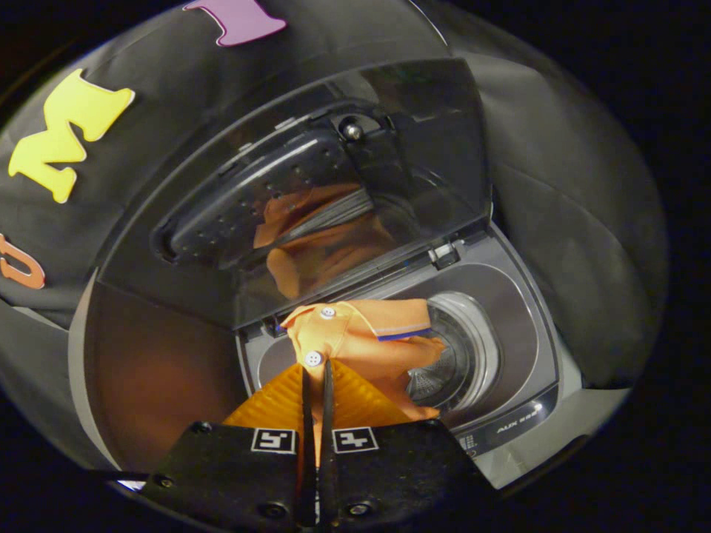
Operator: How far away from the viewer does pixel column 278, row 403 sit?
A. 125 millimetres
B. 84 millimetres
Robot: B
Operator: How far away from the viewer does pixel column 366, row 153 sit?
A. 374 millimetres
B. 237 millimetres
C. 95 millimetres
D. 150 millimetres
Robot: D
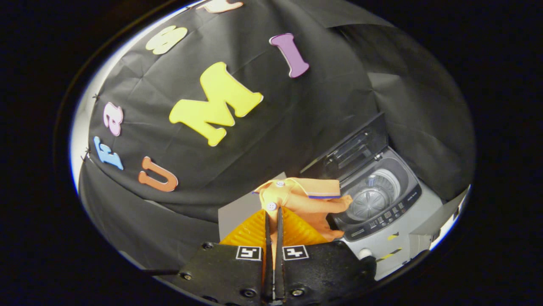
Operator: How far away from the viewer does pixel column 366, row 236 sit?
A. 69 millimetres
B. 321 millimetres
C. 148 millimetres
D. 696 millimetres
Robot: B
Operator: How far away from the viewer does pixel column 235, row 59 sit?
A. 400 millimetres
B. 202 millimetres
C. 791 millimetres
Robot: A
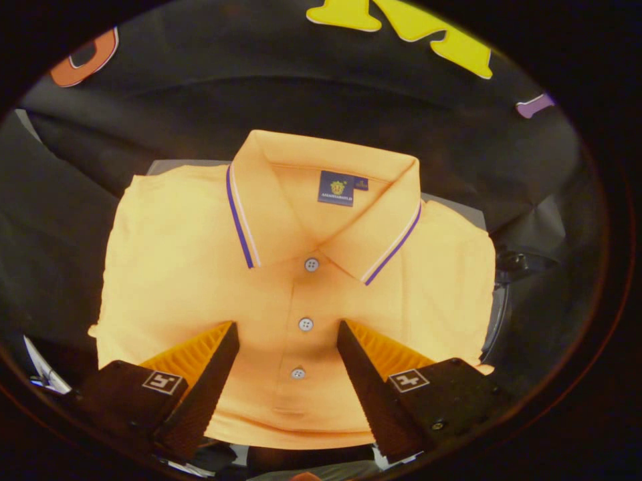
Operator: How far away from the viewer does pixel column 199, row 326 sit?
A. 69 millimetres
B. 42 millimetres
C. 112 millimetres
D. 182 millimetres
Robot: C
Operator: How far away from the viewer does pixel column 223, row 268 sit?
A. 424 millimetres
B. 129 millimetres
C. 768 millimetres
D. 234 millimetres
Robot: B
